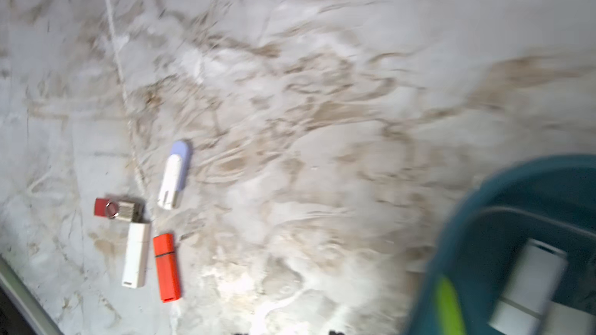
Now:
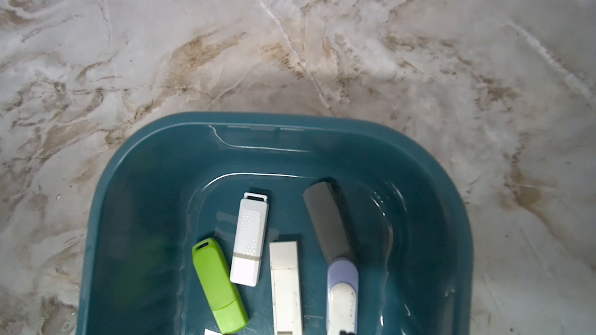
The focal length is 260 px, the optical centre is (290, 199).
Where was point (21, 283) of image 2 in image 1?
[253, 233]
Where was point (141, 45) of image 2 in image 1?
[453, 48]
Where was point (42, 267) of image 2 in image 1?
[278, 227]
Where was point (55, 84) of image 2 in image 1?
[342, 61]
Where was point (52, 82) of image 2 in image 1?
[340, 59]
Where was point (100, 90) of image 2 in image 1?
[390, 80]
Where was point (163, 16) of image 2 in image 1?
[490, 24]
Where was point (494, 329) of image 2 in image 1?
out of view
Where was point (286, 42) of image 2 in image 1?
out of view
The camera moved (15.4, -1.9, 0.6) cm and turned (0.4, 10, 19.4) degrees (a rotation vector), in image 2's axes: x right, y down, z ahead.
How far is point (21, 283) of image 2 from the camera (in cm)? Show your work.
Same point in image 1: (253, 233)
Lens distortion: small
Without the rotation = (253, 233) rotated by (-0.4, -10, -19.4) degrees = (220, 255)
Shift in x = 220 - 21 = 199 px
Pixels from centre = 220 - 290 = -70 px
Depth = (focal length · move right - pixels from centre · move ahead) / shift = (260 · 15.4 - (-70) · 0.6) / 199 = (4004 - (-42)) / 199 = 4046 / 199 = 20.3 cm
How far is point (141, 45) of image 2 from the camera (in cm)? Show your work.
Same point in image 1: (453, 48)
Lens distortion: small, but non-square pixels can throw off triangulation
Depth by eye ≈ 19.3 cm
